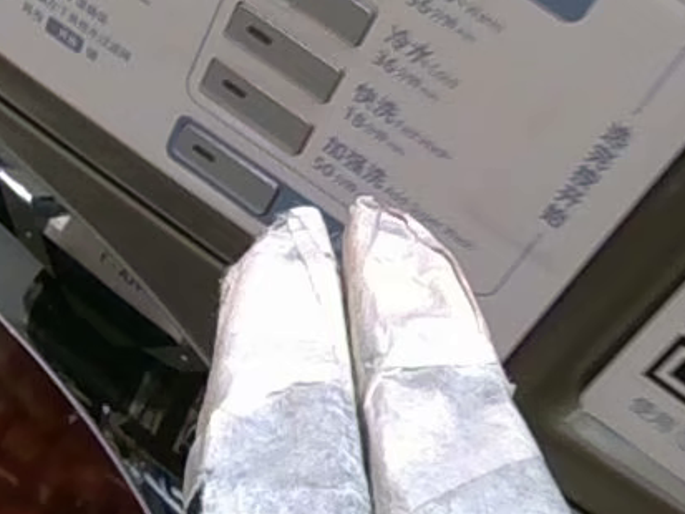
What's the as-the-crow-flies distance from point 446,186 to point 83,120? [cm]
9.3 centimetres
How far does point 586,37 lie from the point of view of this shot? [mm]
206 millimetres
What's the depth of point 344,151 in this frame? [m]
0.239 metres
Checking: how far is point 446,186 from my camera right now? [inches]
9.2 inches
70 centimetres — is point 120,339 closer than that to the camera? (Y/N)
Y
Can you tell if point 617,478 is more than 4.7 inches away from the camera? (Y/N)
Y
